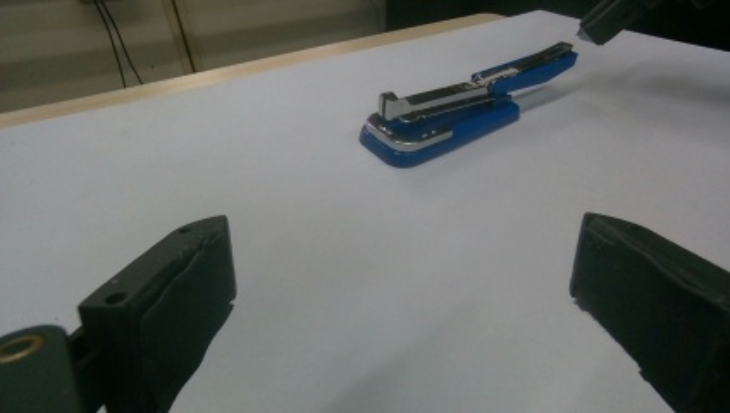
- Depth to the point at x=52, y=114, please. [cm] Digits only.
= 35.6
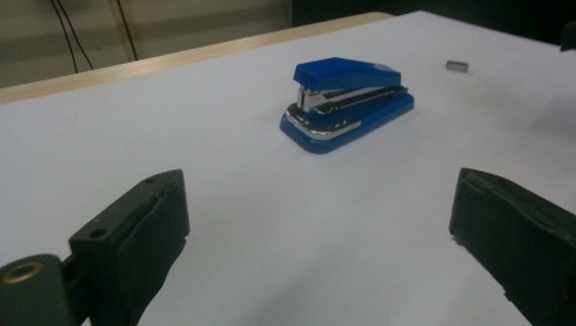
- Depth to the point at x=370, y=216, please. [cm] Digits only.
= 18.9
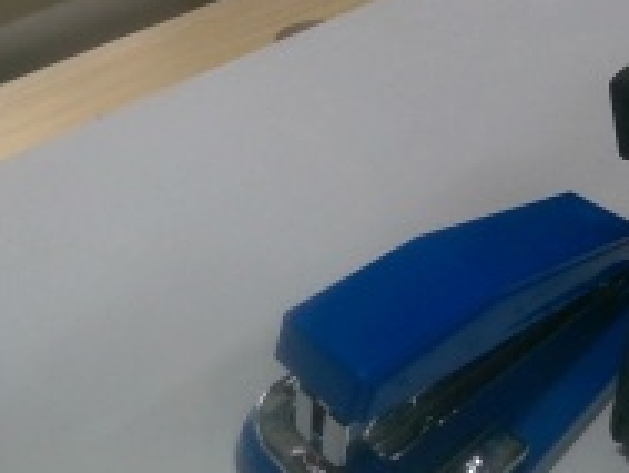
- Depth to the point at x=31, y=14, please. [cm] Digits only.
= 141.4
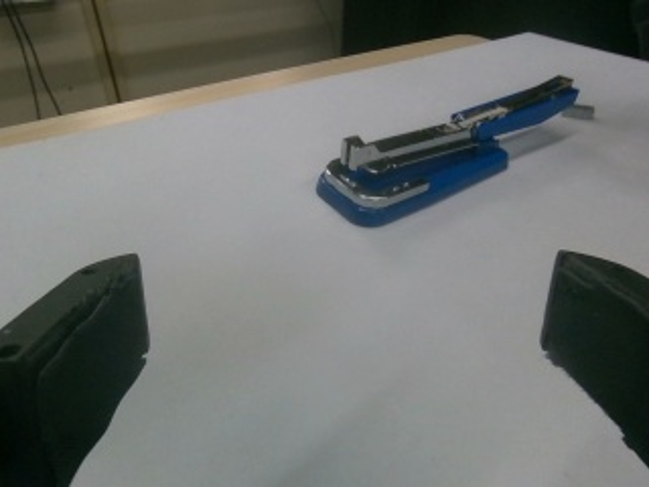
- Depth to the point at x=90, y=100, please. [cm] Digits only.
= 129.9
